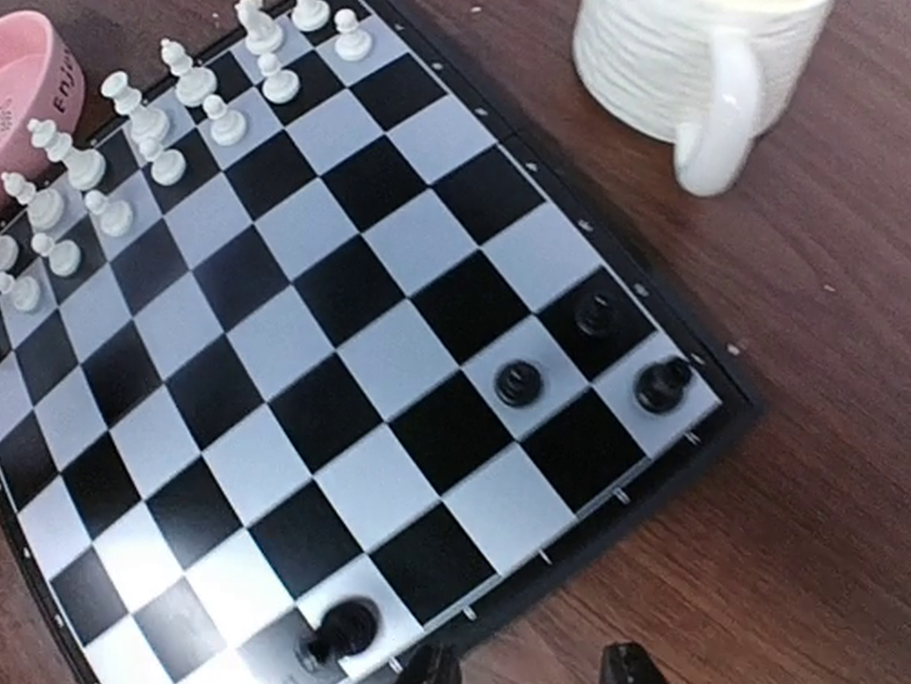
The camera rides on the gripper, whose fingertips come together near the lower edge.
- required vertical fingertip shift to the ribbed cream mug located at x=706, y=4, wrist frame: up: 11.9 centimetres
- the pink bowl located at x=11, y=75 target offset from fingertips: left: 30.7 centimetres, up: 13.1 centimetres and forward: 23.7 centimetres
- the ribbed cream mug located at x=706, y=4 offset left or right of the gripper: right: 5.9 centimetres
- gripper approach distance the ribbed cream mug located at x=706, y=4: 14.4 centimetres
